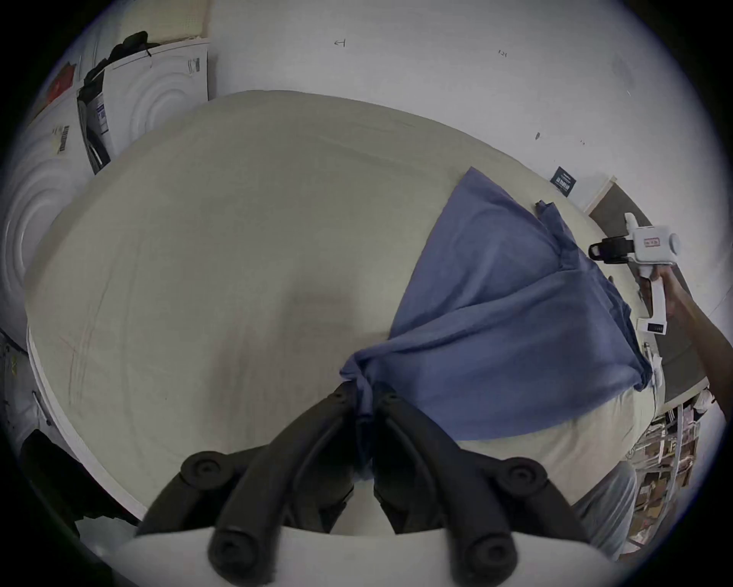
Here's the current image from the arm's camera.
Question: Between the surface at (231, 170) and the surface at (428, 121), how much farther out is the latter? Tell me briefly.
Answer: The range offset of the surface at (428, 121) beyond the surface at (231, 170) is 46 cm.

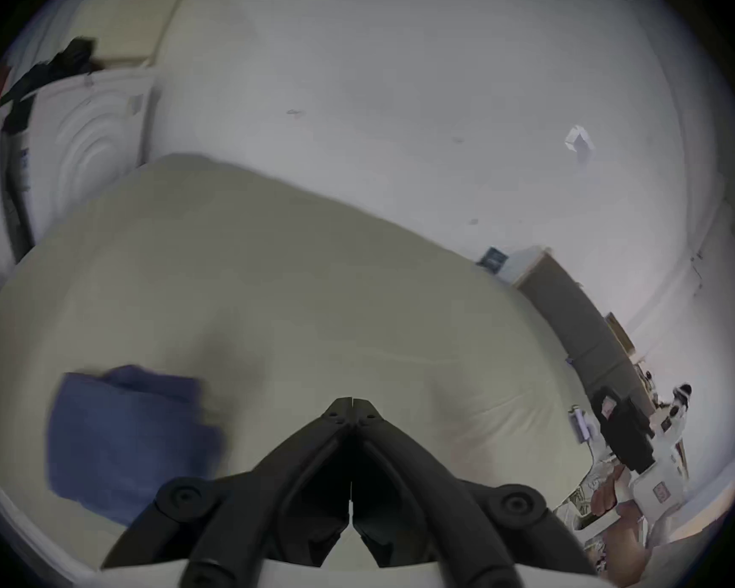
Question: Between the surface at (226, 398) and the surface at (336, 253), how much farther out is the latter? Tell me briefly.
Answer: The range offset of the surface at (336, 253) beyond the surface at (226, 398) is 42 cm.

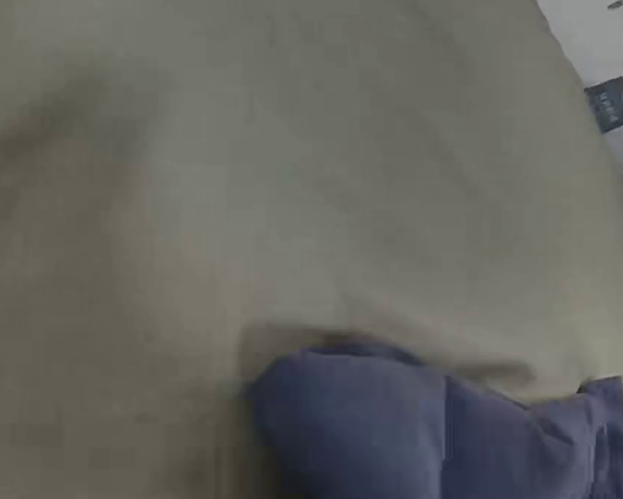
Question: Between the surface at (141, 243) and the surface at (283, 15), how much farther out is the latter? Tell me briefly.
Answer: The range offset of the surface at (283, 15) beyond the surface at (141, 243) is 5 cm.

